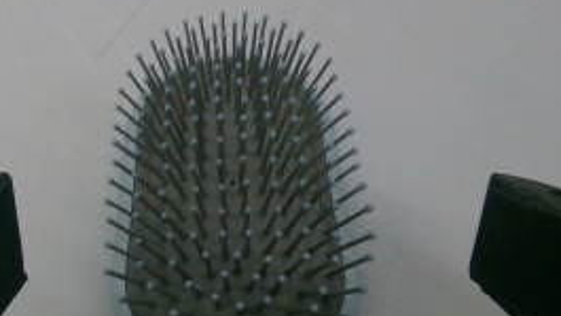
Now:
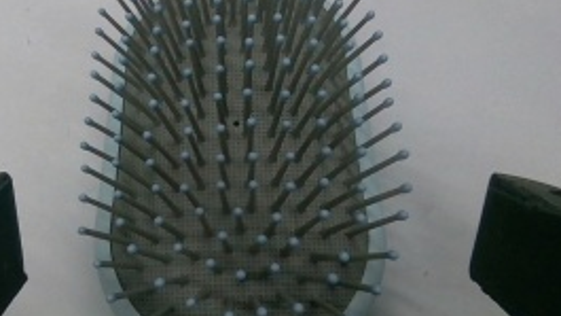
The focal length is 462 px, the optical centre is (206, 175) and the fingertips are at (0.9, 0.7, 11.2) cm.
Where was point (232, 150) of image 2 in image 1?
[230, 205]
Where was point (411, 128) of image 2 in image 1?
[377, 187]
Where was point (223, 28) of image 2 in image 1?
[221, 106]
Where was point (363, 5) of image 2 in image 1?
[334, 87]
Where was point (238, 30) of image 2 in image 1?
[232, 106]
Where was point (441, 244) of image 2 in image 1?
[408, 286]
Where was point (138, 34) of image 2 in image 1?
[151, 110]
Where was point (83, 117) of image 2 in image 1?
[105, 178]
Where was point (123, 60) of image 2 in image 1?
[139, 131]
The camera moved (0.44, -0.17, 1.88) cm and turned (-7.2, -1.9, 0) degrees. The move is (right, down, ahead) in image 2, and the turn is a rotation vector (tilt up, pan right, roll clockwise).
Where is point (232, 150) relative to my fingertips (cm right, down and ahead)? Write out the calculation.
Match in image 1: (230, 205)
Lens distortion: small
Without the rotation = (230, 205) rotated by (7.2, 1.9, 0) degrees = (245, 147)
Disparity in x = 245 - 232 = 13 px
Pixels from centre = 245 - 206 = 39 px
Depth = (focal length · move right - pixels from centre · move ahead) / disparity = (462 · 0.44 - 39 · 1.88) / 13 = (203.28 - 73.32) / 13 = 129.96 / 13 = 10.0 cm
Right of the camera = (x - centre x) · depth / focal length = (232 - 206) · 10.0 / 462 = 0.6 cm
Down from the camera = (y - centre y) · depth / focal length = (150 - 175) · 10.0 / 462 = -0.5 cm
Offset = (right, down, depth) - fingertips = (0.6, -0.5, 10.0) - (0.9, 0.7, 11.2) = (-0.3, -1.2, -1.2) cm
Would closing now pinch that exact spot? maybe
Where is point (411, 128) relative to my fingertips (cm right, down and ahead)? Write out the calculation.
Match in image 1: (377, 187)
Lens distortion: small, but the point shifts too little to triangulate reliably
Depth by eye ≈ 13.5 cm
Right of the camera = (x - centre x) · depth / focal length = (411 - 206) · 13.5 / 462 = 6.0 cm
Down from the camera = (y - centre y) · depth / focal length = (128 - 175) · 13.5 / 462 = -1.4 cm
Offset = (right, down, depth) - fingertips = (6.0, -1.4, 13.5) - (0.9, 0.7, 11.2) = (5.1, -2.1, 2.3) cm
Would closing now pinch that exact spot? no
